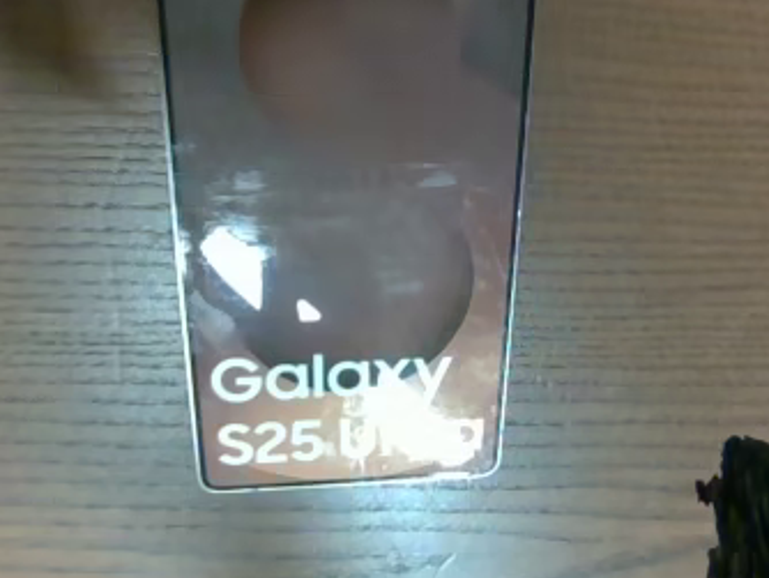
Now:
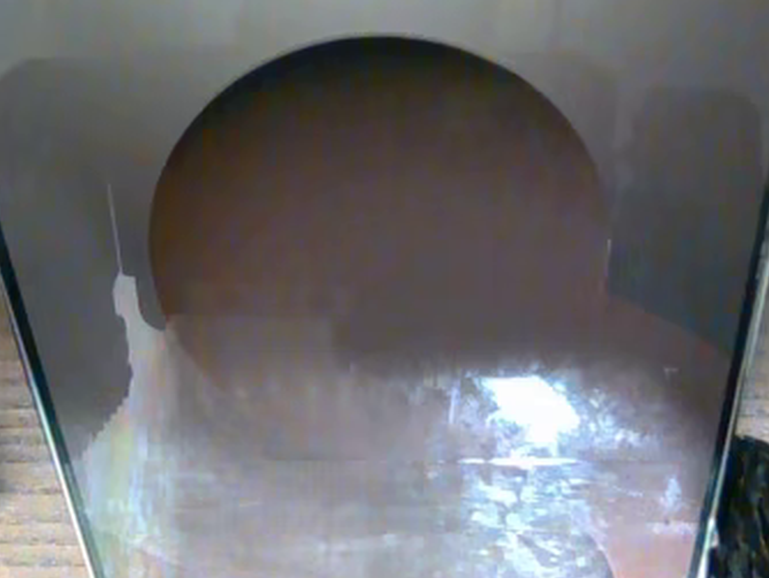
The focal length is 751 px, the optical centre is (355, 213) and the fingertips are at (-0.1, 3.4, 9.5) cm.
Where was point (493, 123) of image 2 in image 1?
out of view
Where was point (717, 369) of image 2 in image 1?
[514, 112]
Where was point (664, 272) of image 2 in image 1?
[485, 51]
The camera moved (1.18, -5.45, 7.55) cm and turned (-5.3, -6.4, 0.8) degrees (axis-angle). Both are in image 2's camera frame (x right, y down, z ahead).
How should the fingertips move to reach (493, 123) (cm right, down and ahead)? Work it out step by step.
Match in image 1: out of view, so can't triangulate
Depth ≈ 7.6 cm
Right of the camera = (x − centre x) × depth ÷ focal length = (493 − 355) × 7.6 ÷ 751 = 1.4 cm
Down from the camera = (y − centre y) × depth ÷ focal length = (123 − 213) × 7.6 ÷ 751 = -0.9 cm
From the fingertips = (right, down, depth) − fingertips = (1.4, -0.9, 7.6) − (-0.1, 3.4, 9.5) = (1.5, -4.3, -1.9) cm
Between the fingers? no
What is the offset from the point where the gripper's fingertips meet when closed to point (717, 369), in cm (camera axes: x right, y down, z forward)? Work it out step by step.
Match in image 1: (514, 112)
Lens distortion: small
Without the rotation = (514, 112) rotated by (5.3, 6.4, -0.8) degrees = (606, 33)
Disparity in y = 33 − 369 = -336 px
Pixels from centre = 33 − 213 = -180 px
Depth = (focal length × move down − pixels from centre × move ahead) ÷ disparity = (751 × (-5.45) − (-180) × 7.55) ÷ (-336) = (-4092.95 − (-1359)) ÷ (-336) = -2733.95 ÷ (-336) = 8.1 cm
Right of the camera = (x − centre x) × depth ÷ focal length = (717 − 355) × 8.1 ÷ 751 = 3.9 cm
Down from the camera = (y − centre y) × depth ÷ focal length = (369 − 213) × 8.1 ÷ 751 = 1.7 cm
From the fingertips = (right, down, depth) − fingertips = (3.9, 1.7, 8.1) − (-0.1, 3.4, 9.5) = (4.0, -1.7, -1.4) cm
Between the fingers? no
